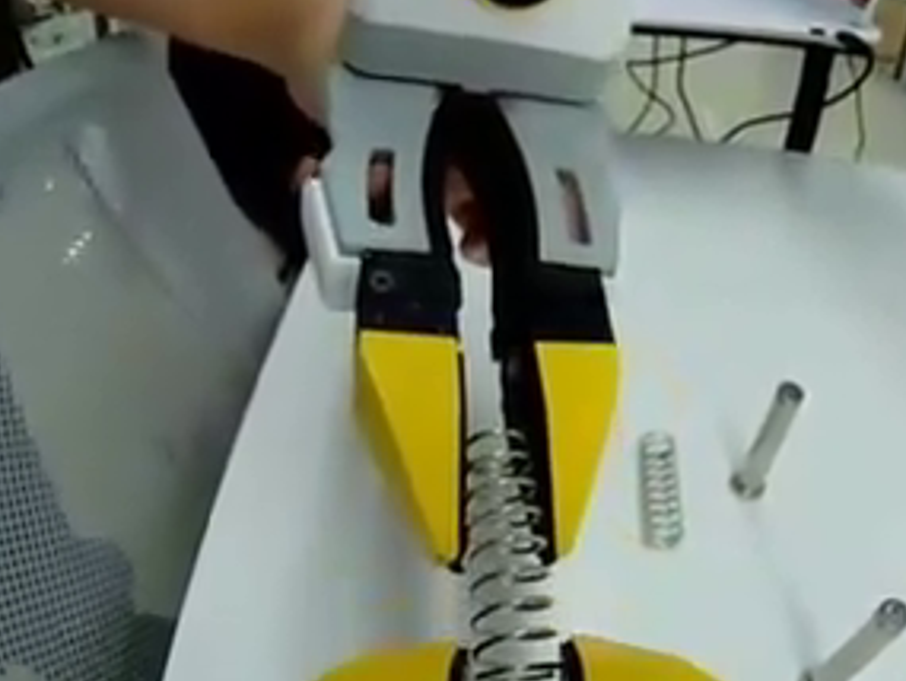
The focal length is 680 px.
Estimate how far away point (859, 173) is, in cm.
59.5
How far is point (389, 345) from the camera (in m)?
0.141
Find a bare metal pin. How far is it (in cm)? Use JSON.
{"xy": [828, 679], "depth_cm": 19.2}
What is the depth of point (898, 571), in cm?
24.1
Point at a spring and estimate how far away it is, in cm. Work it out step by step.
Position in the image: (503, 520)
Opposite edges: (461, 560), (541, 554)
Apparent span = √((541 - 461)² + (560 - 554)²) = 80 px
Physical span ≈ 1.6 cm
Distance = focal length × physical span / apparent span = 680 × 1.6 / 80 = 13.6 cm
